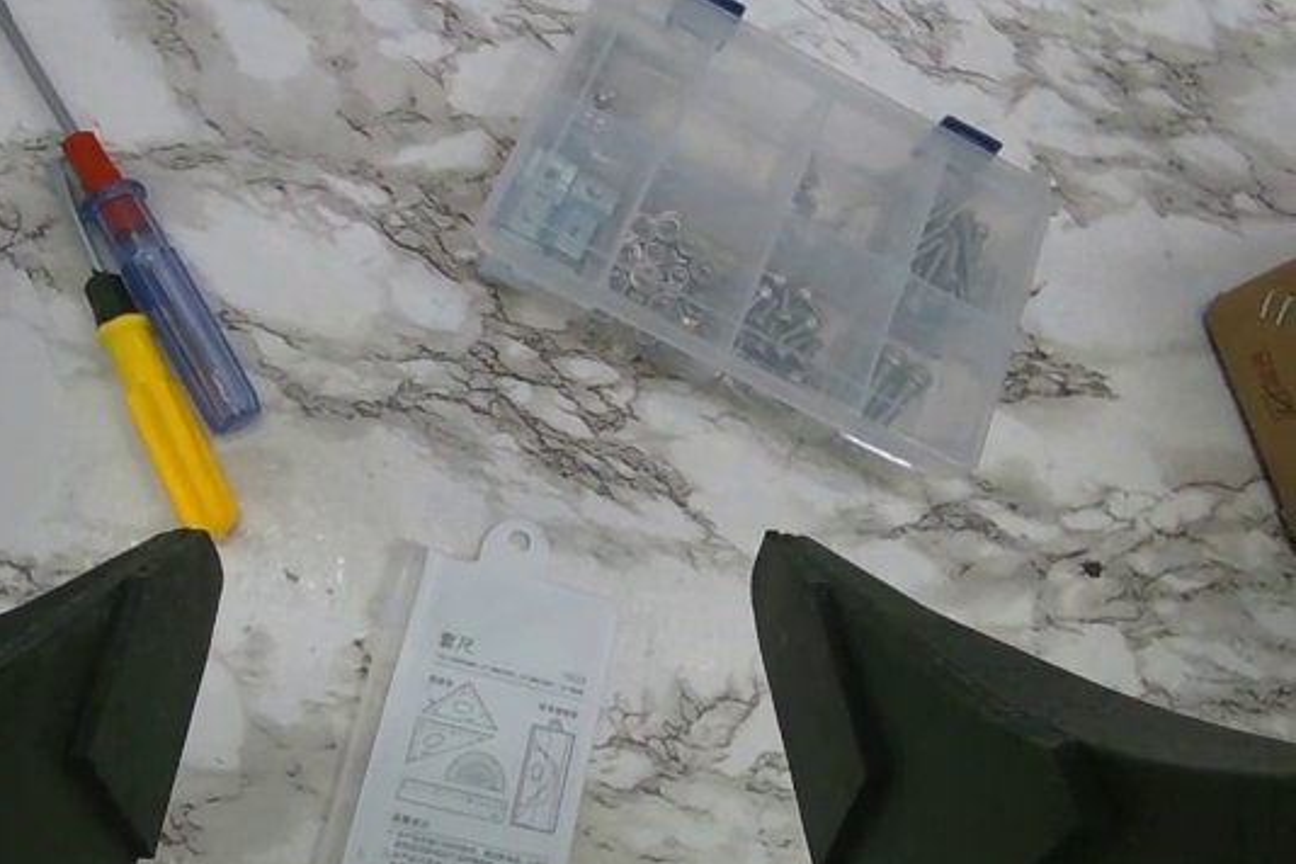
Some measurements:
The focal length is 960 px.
1. Sanity check: how long is the box near (814, 243) really? Answer in a sentence.
The actual length of the box near (814, 243) is close to 20.4 centimetres.
2. The box near (814, 243) or the screwdriver near (156, 273), farther from camera? Answer in a sentence.
Measured from the camera, the farther of the box near (814, 243) and the screwdriver near (156, 273) is the box.
